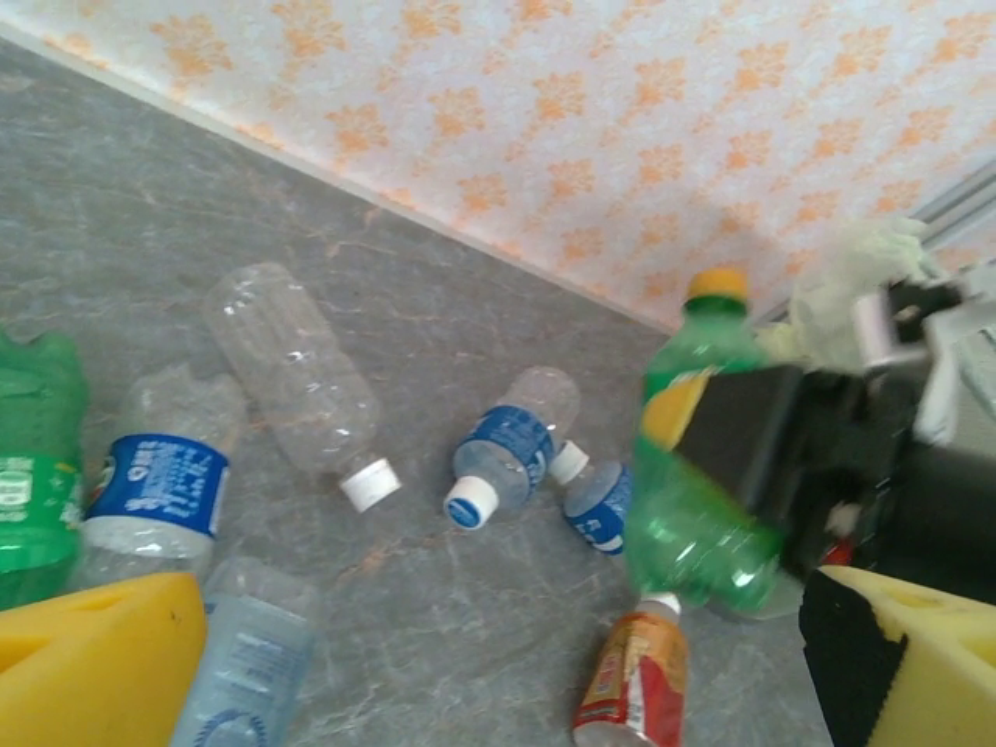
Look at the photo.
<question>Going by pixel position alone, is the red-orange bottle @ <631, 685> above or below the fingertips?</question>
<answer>Below.</answer>
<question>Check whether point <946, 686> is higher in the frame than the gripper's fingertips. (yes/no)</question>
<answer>No.</answer>
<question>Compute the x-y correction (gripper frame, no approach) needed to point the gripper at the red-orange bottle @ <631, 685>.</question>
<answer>8.5 cm right, then 27.2 cm down.</answer>
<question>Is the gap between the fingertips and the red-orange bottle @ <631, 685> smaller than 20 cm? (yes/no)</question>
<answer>No.</answer>
